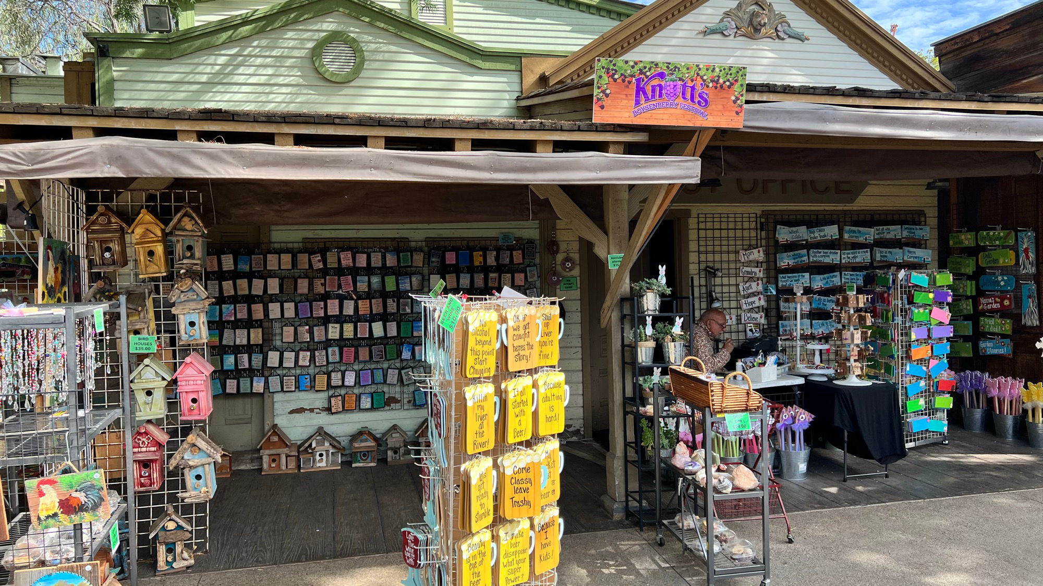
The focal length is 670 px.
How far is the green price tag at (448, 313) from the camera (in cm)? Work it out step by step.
Opposite edges: (458, 296), (444, 328)
True span ≈ 18.2 cm
Span in the image = sqrt((458 - 444)^2 + (328 - 296)^2) = 35 px
Distance = focal length * true span / span in the image = 670 * 18.2 / 35 = 348.4 cm
